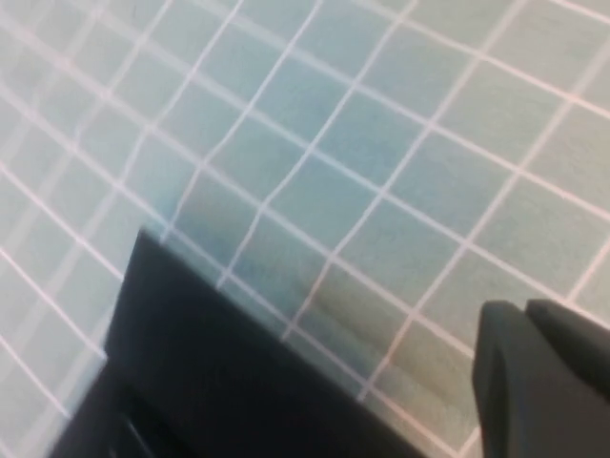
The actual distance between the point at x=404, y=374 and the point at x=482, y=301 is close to 2.1 inches.
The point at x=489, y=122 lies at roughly 12.2 inches from the camera.
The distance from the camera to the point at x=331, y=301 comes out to 12.4 inches.
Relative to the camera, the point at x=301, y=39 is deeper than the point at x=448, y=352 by 3.6 inches.
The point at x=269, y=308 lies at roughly 13.0 inches from the camera.
